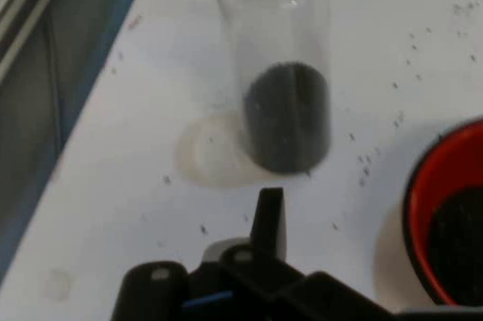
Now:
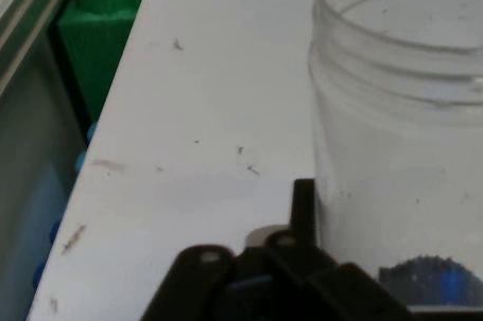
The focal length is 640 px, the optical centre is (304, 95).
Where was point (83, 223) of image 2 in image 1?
[141, 14]
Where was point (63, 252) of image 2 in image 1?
[128, 29]
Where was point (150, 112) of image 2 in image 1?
out of view
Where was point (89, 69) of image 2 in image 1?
out of view
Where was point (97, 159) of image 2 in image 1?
out of view
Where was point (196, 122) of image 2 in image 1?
out of view
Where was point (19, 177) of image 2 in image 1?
out of view
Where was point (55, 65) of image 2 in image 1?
out of view
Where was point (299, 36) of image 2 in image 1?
out of view
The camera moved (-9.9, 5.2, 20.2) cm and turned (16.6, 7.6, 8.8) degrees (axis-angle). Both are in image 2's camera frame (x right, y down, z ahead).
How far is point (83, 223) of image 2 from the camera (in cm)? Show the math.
In image 1: (141, 14)
Lens distortion: small
With the camera's turn undone = (141, 14) rotated by (-16.6, -7.6, -8.8) degrees = (48, 235)
Shift in x = 48 - 83 = -35 px
Pixels from centre = 48 - 304 = -256 px
Depth = (focal length × move right - pixels from centre × move ahead) / shift = (640 × (-9.9) - (-256) × 20.2) / (-35) = (-6336 - (-5171.2)) / (-35) = -1164.8 / (-35) = 33.3 cm
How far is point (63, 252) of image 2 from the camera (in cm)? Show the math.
In image 1: (128, 29)
Lens distortion: small
With the camera's turn undone = (128, 29) rotated by (-16.6, -7.6, -8.8) degrees = (34, 254)
Shift in x = 34 - 63 = -29 px
Pixels from centre = 34 - 304 = -270 px
Depth = (focal length × move right - pixels from centre × move ahead) / shift = (640 × (-9.9) - (-270) × 20.2) / (-29) = (-6336 - (-5454)) / (-29) = -882 / (-29) = 30.4 cm
